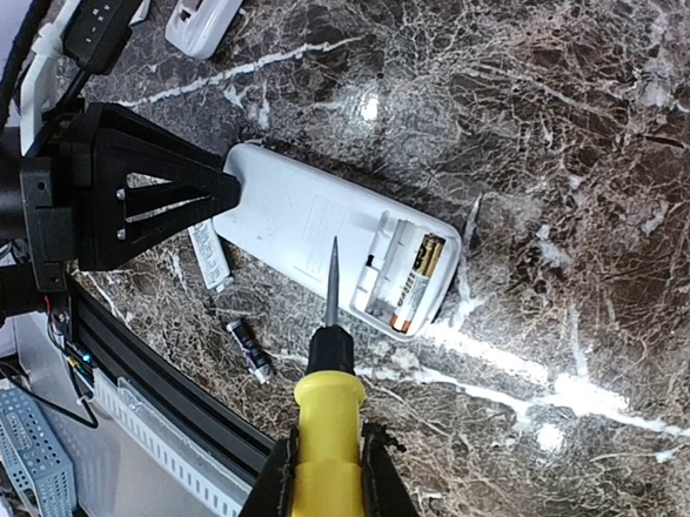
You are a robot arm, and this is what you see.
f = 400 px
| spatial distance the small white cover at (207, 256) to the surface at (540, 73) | 20.6 cm |
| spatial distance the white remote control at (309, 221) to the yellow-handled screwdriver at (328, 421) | 11.0 cm |
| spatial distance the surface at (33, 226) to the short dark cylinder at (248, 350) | 14.4 cm |
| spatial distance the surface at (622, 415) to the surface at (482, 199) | 11.7 cm |
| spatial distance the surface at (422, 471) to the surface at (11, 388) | 72.2 cm |
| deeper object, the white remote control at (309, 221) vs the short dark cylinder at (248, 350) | the short dark cylinder |
